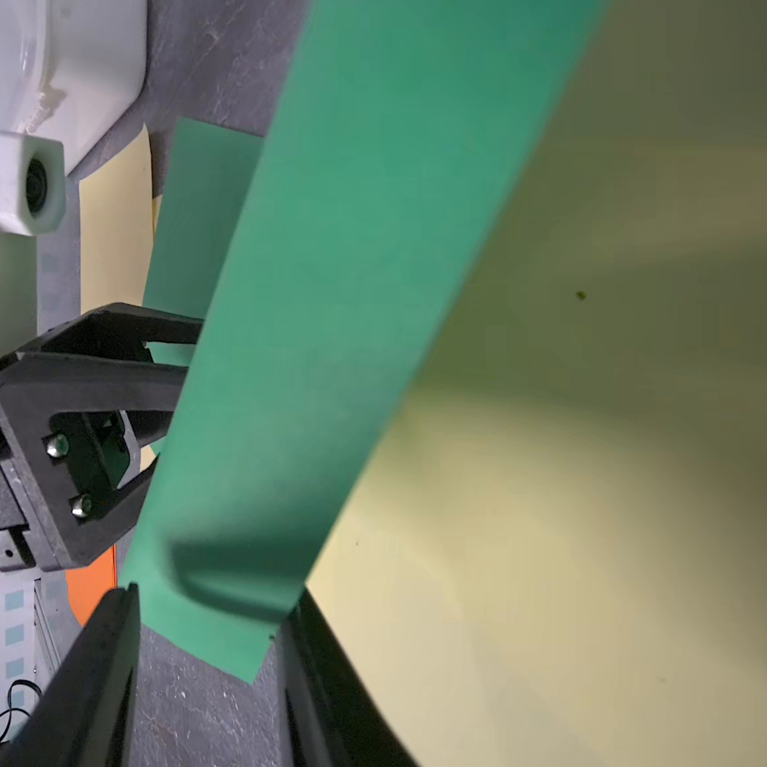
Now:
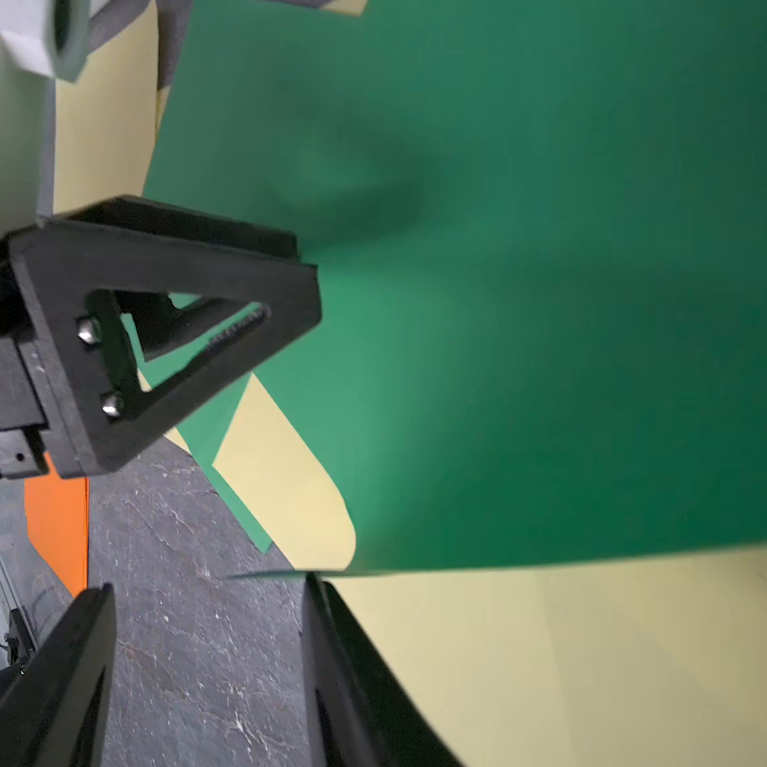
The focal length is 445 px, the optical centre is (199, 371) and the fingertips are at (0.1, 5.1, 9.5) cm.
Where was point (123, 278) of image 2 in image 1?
[79, 402]
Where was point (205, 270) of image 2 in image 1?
[149, 390]
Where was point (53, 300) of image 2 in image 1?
[22, 425]
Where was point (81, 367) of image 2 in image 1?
[50, 478]
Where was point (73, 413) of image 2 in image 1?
[47, 517]
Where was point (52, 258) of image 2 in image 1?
[19, 392]
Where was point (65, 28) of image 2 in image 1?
[42, 195]
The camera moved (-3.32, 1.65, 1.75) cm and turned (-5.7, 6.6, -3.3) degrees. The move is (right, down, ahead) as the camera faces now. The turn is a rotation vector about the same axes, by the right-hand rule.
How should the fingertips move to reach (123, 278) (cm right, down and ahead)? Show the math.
Match in image 1: (79, 402)
Lens distortion: small
With the camera's turn undone = (79, 402) rotated by (5.7, -6.6, 3.3) degrees = (22, 349)
Shift in x = 22 - 123 = -101 px
Pixels from centre = 22 - 199 = -177 px
Depth = (focal length × move right - pixels from centre × move ahead) / shift = (445 × (-3.32) - (-177) × 1.75) / (-101) = (-1477.4 - (-309.75)) / (-101) = -1167.65 / (-101) = 11.6 cm
Right of the camera = (x - centre x) × depth / focal length = (123 - 199) × 11.6 / 445 = -2.0 cm
Down from the camera = (y - centre y) × depth / focal length = (278 - 371) × 11.6 / 445 = -2.4 cm
Offset = (right, down, depth) - fingertips = (-2.0, -2.4, 11.6) - (0.1, 5.1, 9.5) = (-2.1, -7.5, 2.1) cm
Would the fingertips close on that exact spot? no
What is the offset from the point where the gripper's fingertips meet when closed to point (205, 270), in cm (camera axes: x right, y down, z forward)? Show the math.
Match in image 1: (149, 390)
Lens distortion: small
With the camera's turn undone = (149, 390) rotated by (5.7, -6.6, 3.3) degrees = (96, 341)
Shift in x = 96 - 205 = -109 px
Pixels from centre = 96 - 199 = -103 px
Depth = (focal length × move right - pixels from centre × move ahead) / shift = (445 × (-3.32) - (-103) × 1.75) / (-109) = (-1477.4 - (-180.25)) / (-109) = -1297.15 / (-109) = 11.9 cm
Right of the camera ≈ 0.2 cm
Down from the camera ≈ -2.5 cm
Offset = (right, down, depth) - fingertips = (0.2, -2.5, 11.9) - (0.1, 5.1, 9.5) = (0.1, -7.6, 2.4) cm
Would the fingertips close on that exact spot? no
